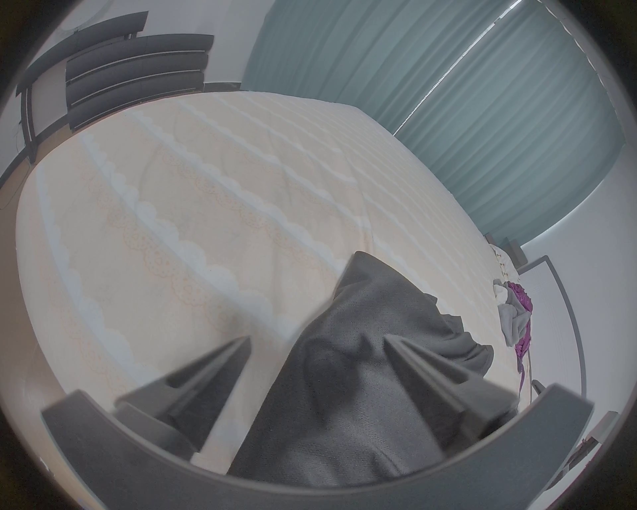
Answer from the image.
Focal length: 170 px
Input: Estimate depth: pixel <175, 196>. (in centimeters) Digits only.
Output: 11.5
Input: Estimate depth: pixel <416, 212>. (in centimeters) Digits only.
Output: 34.9
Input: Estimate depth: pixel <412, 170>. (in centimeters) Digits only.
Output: 59.2
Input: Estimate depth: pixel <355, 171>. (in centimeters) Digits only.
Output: 29.3
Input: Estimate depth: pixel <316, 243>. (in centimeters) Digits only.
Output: 16.5
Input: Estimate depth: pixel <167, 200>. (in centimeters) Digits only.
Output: 11.0
